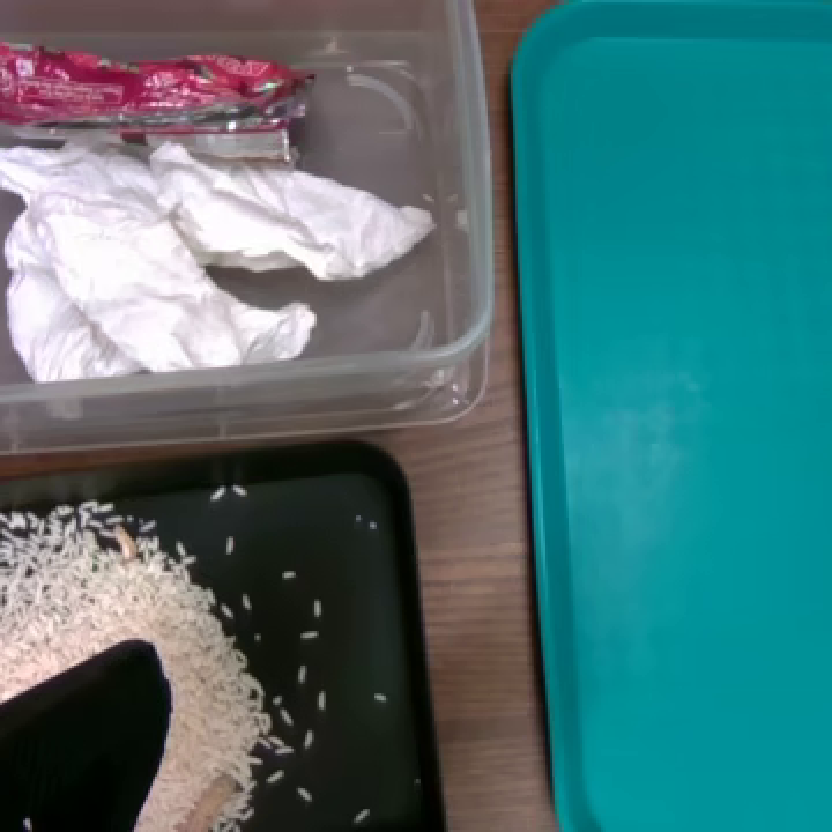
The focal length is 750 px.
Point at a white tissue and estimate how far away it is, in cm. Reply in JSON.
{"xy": [266, 218], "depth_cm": 29.9}
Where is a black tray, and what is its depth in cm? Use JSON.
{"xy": [320, 523], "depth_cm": 32.3}
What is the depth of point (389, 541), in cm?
32.6
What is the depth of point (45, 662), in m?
0.301
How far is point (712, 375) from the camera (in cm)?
35.4
